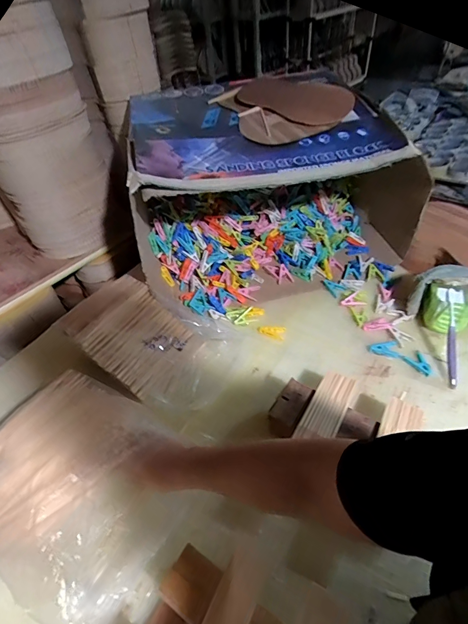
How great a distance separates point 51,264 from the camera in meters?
0.958

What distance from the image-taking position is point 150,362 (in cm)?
64.4

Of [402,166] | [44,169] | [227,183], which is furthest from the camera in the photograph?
[44,169]

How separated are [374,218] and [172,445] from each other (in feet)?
2.558

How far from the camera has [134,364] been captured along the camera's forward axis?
0.651m

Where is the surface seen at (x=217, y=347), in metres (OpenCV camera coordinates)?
(-0.035, 0.074, 0.747)

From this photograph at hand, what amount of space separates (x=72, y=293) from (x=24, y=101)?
596mm

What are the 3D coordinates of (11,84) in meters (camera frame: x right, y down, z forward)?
(-0.438, -0.447, 0.703)

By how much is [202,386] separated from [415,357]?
1.377 feet

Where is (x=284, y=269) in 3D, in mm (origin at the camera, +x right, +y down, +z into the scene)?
(126, -106, 893)

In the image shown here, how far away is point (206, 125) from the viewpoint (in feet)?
2.590

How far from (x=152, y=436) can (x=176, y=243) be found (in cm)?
53.5

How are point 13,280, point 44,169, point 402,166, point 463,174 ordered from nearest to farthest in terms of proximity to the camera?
point 402,166, point 44,169, point 13,280, point 463,174

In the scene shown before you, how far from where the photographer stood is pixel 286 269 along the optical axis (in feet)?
2.925

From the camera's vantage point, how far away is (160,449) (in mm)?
474

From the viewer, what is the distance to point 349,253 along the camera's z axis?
0.952 m

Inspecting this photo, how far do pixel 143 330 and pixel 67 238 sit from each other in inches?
17.33

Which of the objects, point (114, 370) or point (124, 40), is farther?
point (124, 40)

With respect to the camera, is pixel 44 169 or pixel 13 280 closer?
pixel 44 169

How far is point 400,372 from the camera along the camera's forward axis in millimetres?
680

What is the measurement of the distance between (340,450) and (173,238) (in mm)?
671

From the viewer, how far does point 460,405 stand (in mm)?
632

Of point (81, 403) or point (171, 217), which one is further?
point (171, 217)
